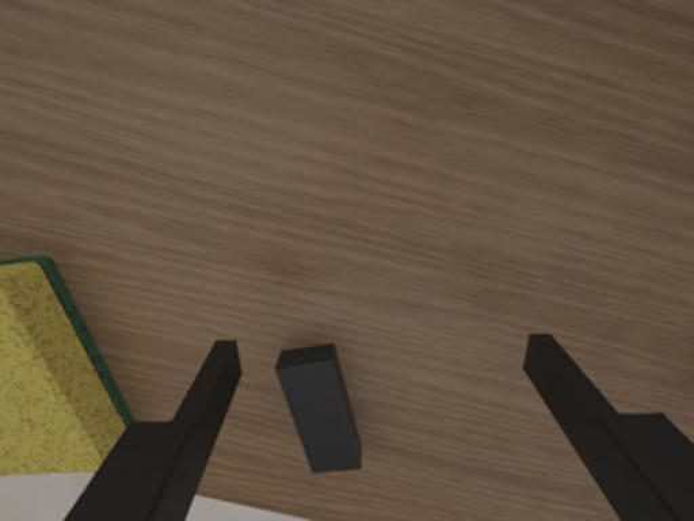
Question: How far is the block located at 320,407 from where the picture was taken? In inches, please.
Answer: It's roughly 6.8 inches from the lens.

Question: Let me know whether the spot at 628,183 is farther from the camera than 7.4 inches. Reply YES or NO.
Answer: NO

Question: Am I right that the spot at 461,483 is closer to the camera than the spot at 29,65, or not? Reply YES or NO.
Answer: NO

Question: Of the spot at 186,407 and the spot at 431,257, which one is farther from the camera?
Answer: The spot at 431,257 is more distant.

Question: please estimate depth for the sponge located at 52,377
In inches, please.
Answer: Its depth is about 6.2 inches.

